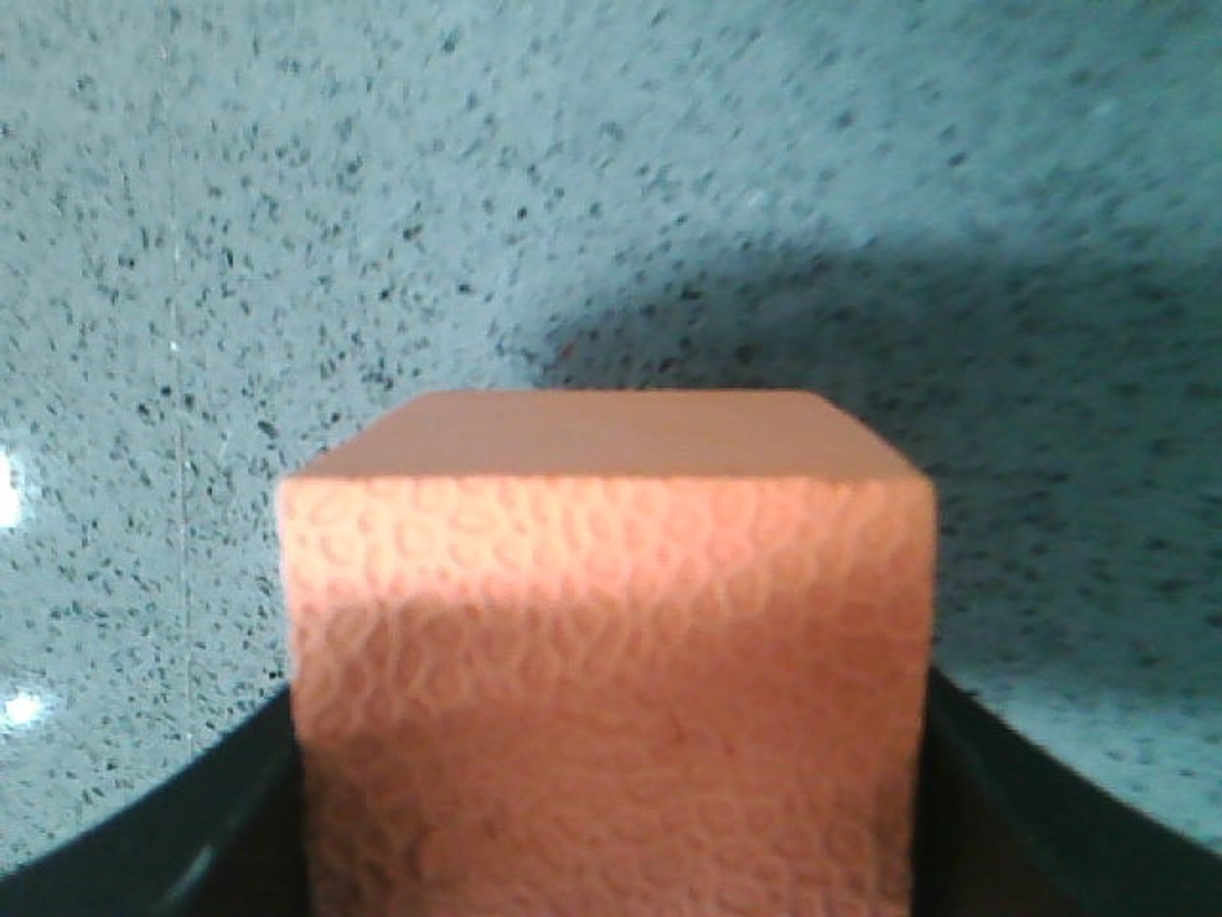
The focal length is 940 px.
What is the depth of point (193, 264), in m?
0.18
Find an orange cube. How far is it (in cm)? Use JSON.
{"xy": [608, 631], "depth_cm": 8.5}
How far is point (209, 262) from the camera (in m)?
0.18
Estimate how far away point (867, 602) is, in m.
0.08
